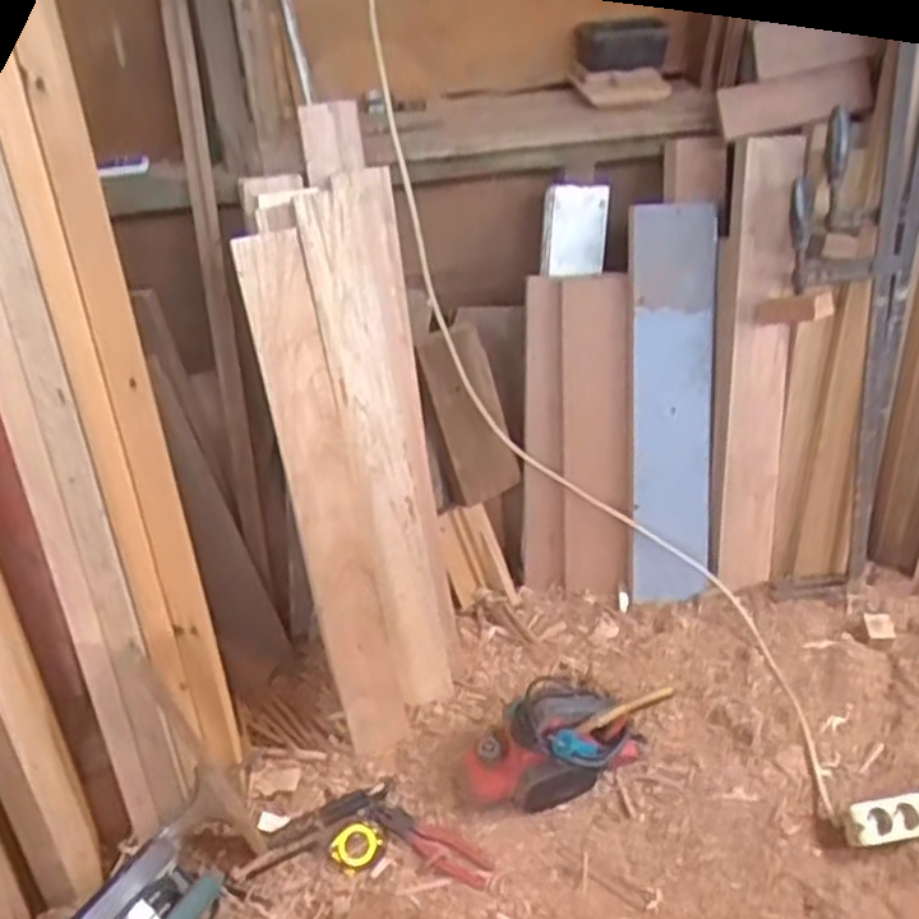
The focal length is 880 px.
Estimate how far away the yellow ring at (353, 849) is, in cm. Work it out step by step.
Edges: (328, 848), (384, 848)
Actual span ≈ 8.1 cm
Apparent span = 384 - 328 = 56 px
Depth = focal length × actual span / apparent span = 880 × 8.1 / 56 = 127.3 cm
